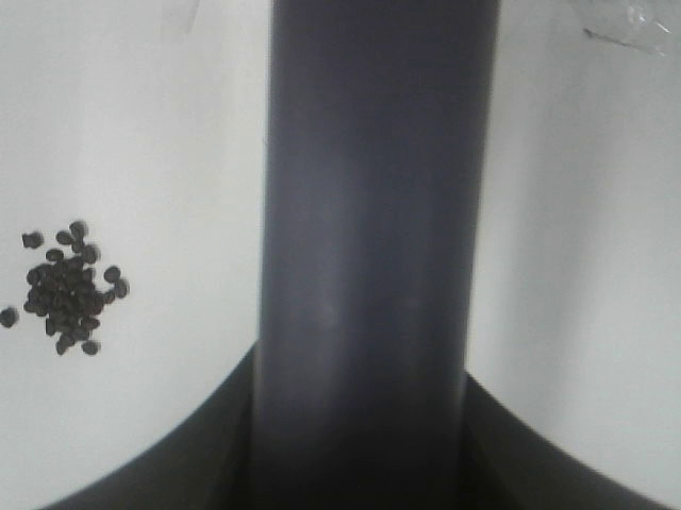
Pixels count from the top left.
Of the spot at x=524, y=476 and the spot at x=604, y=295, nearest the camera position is the spot at x=524, y=476.
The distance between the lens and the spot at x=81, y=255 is 11.6 inches.
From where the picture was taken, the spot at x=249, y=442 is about 3.2 inches away.
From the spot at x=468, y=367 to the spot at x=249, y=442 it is 8.2 inches.
